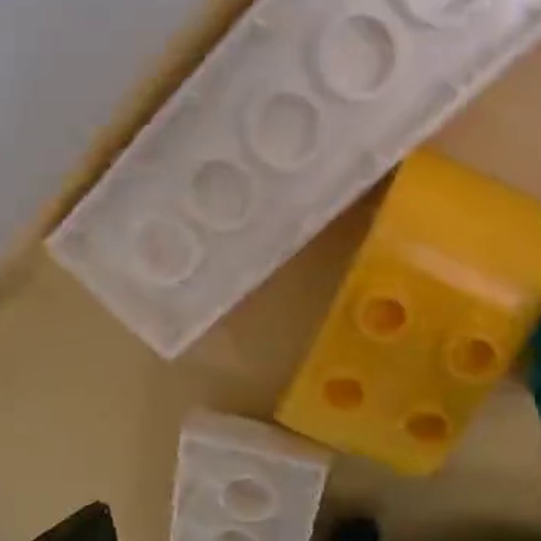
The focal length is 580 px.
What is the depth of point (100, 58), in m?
0.107
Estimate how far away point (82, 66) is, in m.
0.108
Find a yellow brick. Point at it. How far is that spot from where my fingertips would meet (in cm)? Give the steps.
Where the fingertips would meet: pixel (339, 531), depth ≈ 9.5 cm
Yellow brick: pixel (440, 300), depth ≈ 9.7 cm
Forward = object depth - fingertip depth = 9.7 - 9.5 = 0.2 cm
Right of the fingertips ≈ 1.7 cm
Down from the fingertips ≈ -3.8 cm
Total distance = √(forward² + right² + down²) = √(0.2² + 1.7² + (-3.8)²) = 4.2 cm
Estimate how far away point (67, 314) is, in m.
0.129
